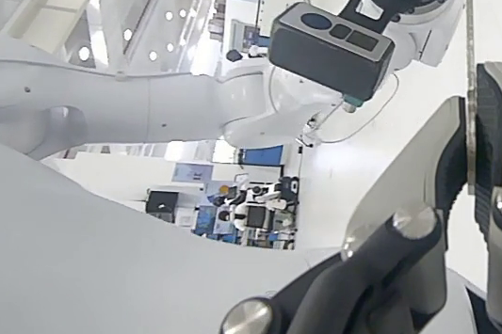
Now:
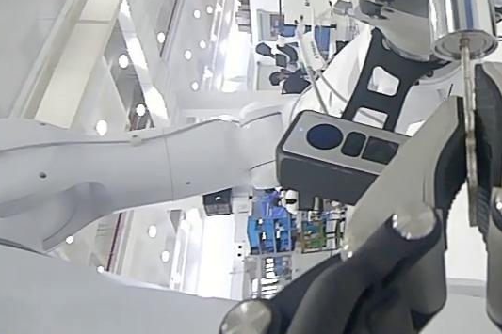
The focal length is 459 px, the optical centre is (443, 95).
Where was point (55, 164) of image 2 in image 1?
[39, 82]
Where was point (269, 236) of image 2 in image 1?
hidden
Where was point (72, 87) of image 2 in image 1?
hidden
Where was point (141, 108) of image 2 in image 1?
hidden
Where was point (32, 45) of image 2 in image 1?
out of view
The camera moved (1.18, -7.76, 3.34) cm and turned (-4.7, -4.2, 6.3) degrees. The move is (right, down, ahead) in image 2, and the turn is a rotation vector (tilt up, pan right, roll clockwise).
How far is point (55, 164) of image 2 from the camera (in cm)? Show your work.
Match in image 1: (39, 82)
Lens distortion: too large to triangulate
Estimated depth ≈ 43.9 cm
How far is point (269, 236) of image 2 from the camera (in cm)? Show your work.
Match in image 1: hidden, so can't triangulate
Estimated depth ≈ 421.2 cm
